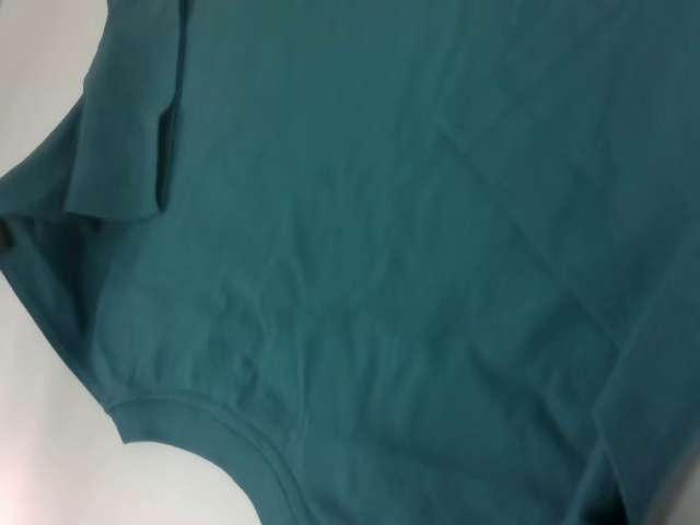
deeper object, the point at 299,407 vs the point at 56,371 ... The point at 56,371
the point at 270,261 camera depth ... 33.1 cm
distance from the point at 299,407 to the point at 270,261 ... 7.6 cm
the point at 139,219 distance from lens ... 42.4 cm
